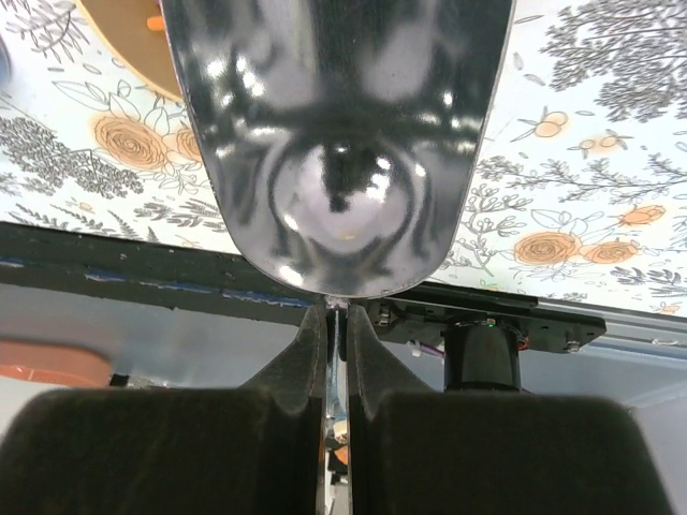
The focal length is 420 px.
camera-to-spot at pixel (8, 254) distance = 0.381 m
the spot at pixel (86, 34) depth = 0.179 m
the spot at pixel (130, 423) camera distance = 0.033 m
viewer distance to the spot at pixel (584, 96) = 0.176 m
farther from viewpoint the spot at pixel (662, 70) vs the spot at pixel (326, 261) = The spot at pixel (662, 70)
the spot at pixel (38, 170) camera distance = 0.265 m
